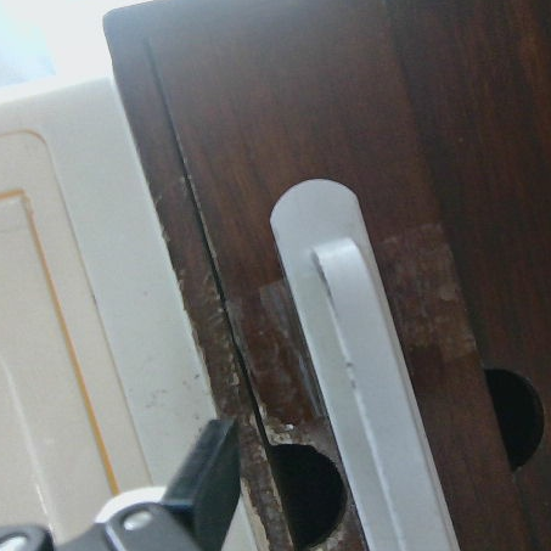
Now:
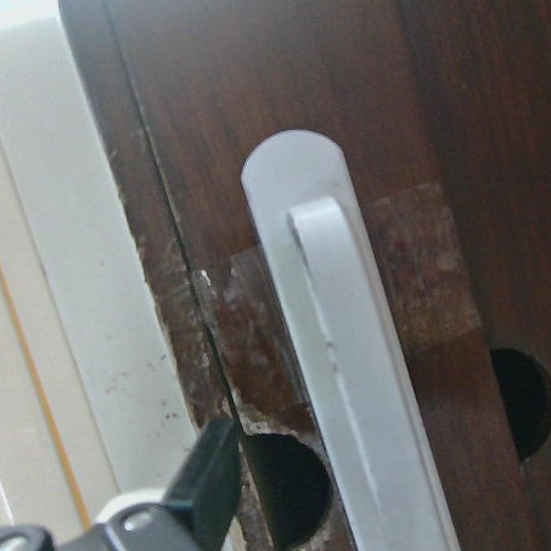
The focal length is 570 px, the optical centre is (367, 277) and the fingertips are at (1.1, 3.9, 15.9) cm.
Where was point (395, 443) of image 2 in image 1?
[405, 450]
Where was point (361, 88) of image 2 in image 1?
[373, 142]
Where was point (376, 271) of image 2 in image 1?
[386, 301]
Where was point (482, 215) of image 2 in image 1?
[477, 251]
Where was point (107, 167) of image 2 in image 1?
[153, 209]
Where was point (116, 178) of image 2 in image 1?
[160, 219]
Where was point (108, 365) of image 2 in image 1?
[149, 383]
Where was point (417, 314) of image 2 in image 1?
[421, 338]
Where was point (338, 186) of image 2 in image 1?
[354, 228]
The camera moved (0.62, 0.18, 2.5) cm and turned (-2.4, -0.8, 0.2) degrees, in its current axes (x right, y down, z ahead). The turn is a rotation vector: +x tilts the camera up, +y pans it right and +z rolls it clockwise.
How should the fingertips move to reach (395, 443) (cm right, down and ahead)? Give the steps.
Match in image 1: (405, 450)
Lens distortion: small
Corrected for the turn = (405, 450) rotated by (2.4, 0.8, -0.2) degrees = (413, 424)
Shift in y = 424 - 443 = -19 px
Pixels from centre = 424 - 277 = 147 px
Depth = (focal length * move down - pixels from centre * move ahead) / shift = (570 * 0.18 - 147 * 2.5) / (-19) = (102.6 - 367.5) / (-19) = -264.9 / (-19) = 13.9 cm
Right of the camera = (x - centre x) * depth / focal length = (395 - 367) * 13.9 / 570 = 0.7 cm
Down from the camera = (y - centre y) * depth / focal length = (443 - 277) * 13.9 / 570 = 4.0 cm
From the fingertips = (right, down, depth) - fingertips = (0.7, 4.0, 13.9) - (1.1, 3.9, 15.9) = (-0.4, 0.1, -2.0) cm
Would closing now pinch that exact spot? yes
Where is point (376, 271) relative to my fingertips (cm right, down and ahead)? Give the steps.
Match in image 1: (386, 301)
Lens distortion: small
Corrected for the turn = (386, 301) rotated by (2.4, 0.8, -0.2) degrees = (394, 277)
Shift in x = 394 - 376 = 18 px
Pixels from centre = 394 - 367 = 27 px
Depth = (focal length * move right - pixels from centre * move ahead) / shift = (570 * 0.62 - 27 * 2.5) / 18 = (353.4 - 67.5) / 18 = 285.9 / 18 = 15.9 cm
Right of the camera = (x - centre x) * depth / focal length = (376 - 367) * 15.9 / 570 = 0.3 cm
Down from the camera = (y - centre y) * depth / focal length = (271 - 277) * 15.9 / 570 = -0.2 cm
From the fingertips = (right, down, depth) - fingertips = (0.3, -0.2, 15.9) - (1.1, 3.9, 15.9) = (-0.8, -4.1, 0.0) cm
Would closing now pinch that exact spot? no
